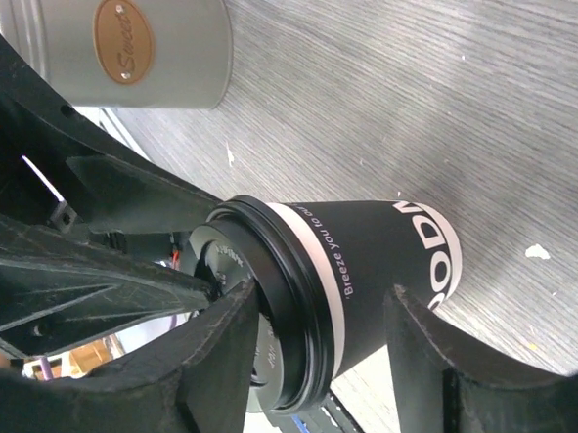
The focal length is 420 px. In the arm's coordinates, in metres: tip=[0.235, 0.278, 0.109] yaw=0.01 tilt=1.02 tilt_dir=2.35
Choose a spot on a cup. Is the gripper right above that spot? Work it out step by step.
Cup: pixel (328, 253)
Spot straight below the gripper: (321, 291)
Error right in the picture ≈ -0.003 m
Error up in the picture ≈ 0.012 m
Picture right, in the arm's axes = (cos(yaw), sin(yaw)) = (cos(0.01), sin(0.01)) = (1.000, 0.010)
Picture up, in the arm's axes = (-sin(yaw), cos(yaw)) = (-0.010, 1.000)
Move = error right · picture right + error up · picture up = -0.003 · (1.000, 0.010) + 0.012 · (-0.010, 1.000) = (-0.003, 0.012) m
New position = tip + move = (0.235, 0.278) + (-0.003, 0.012) = (0.232, 0.290) m
Distance to move = √((-0.003)² + 0.012²) = 0.012 m
Lined up (within 0.02 m)? 0.012 < 0.02, so yes
